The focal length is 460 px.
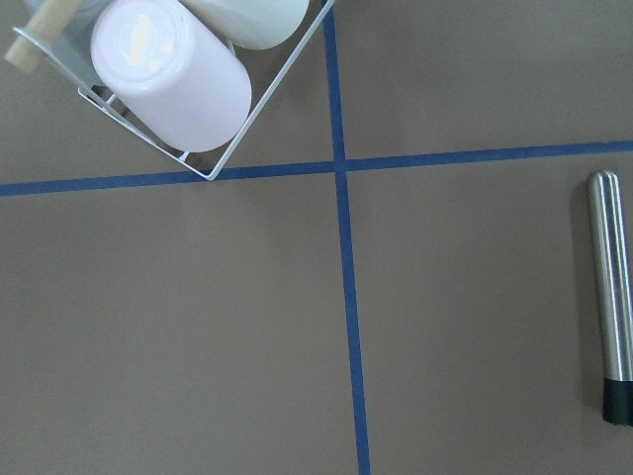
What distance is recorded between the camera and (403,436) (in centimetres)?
38.7

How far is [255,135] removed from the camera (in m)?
0.40

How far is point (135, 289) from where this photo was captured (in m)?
0.39

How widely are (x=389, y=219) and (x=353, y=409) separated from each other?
0.16m

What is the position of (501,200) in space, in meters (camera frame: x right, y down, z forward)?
(0.160, -0.035, 0.399)

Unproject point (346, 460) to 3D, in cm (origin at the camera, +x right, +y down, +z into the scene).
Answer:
(2.5, 18.4, 38.5)

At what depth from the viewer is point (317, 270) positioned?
0.39 m

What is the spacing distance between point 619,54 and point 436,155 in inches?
7.45

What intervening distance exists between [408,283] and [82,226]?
28.2cm

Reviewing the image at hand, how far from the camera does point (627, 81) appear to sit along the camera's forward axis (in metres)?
0.41

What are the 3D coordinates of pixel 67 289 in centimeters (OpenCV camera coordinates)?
(-21.0, 4.2, 38.8)

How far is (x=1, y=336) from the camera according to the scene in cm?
38.5

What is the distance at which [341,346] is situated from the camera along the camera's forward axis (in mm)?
390

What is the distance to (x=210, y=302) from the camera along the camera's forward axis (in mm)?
390

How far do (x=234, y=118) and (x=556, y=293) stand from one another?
0.30m

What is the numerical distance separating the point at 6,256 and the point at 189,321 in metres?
0.17

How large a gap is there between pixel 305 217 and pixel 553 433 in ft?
0.92

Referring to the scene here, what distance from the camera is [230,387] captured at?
0.39 metres
